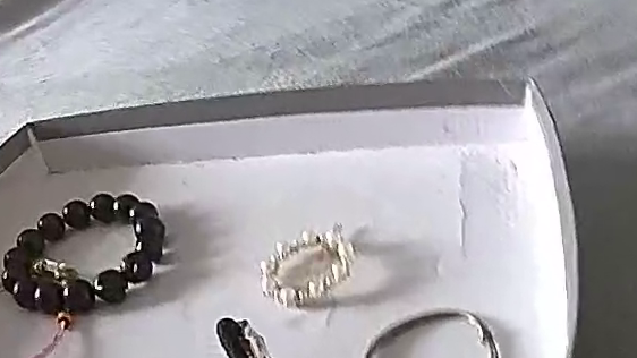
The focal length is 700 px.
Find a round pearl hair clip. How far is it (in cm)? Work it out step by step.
Location: (337, 254)
Edges: (263, 290), (352, 246)
Span in the image = √((352 − 263)² + (290 − 246)²) = 99 px
Actual span ≈ 4.0 cm
Distance from the camera = focal length × actual span / span in the image = 700 × 4.0 / 99 = 28.3 cm
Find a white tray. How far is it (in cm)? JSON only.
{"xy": [444, 182], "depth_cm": 31.6}
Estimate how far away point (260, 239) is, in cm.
31.5
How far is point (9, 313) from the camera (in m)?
0.313
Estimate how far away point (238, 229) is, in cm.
32.5
